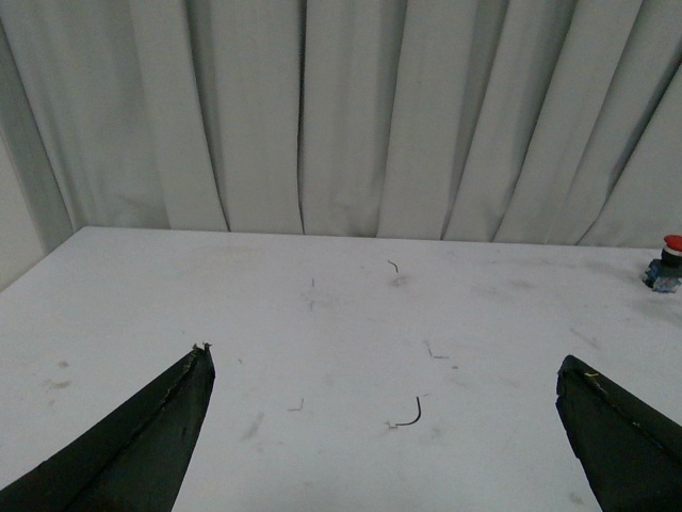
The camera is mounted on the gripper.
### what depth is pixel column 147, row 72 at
54 cm

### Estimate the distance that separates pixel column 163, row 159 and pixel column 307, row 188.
21 cm

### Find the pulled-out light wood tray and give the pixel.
not found

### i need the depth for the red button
58 cm

